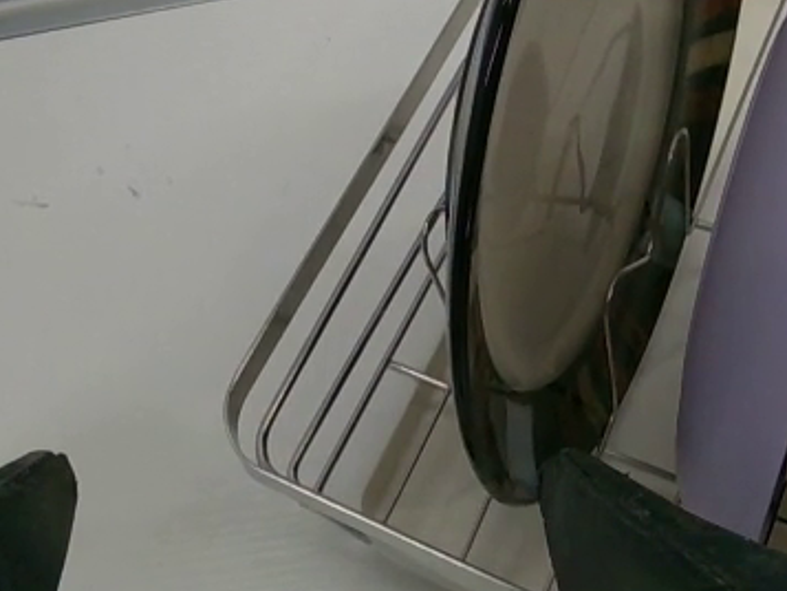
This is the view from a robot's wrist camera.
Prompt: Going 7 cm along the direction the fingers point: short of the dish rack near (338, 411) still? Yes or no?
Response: Yes.

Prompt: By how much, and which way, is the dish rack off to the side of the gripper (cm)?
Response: Right 0.7 cm.

